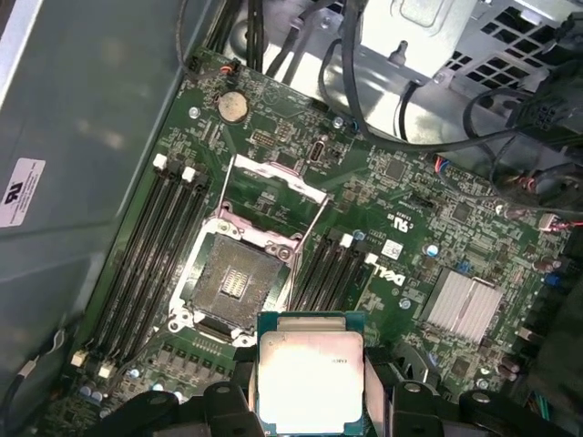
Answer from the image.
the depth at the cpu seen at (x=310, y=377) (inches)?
About 6in
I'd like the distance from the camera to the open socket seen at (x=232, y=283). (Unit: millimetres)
About 261mm
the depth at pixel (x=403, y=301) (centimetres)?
About 27cm
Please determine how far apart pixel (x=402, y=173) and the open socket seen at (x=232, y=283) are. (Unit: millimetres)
About 147mm
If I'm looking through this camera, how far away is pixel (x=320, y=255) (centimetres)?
About 26cm
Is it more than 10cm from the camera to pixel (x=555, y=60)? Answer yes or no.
Yes
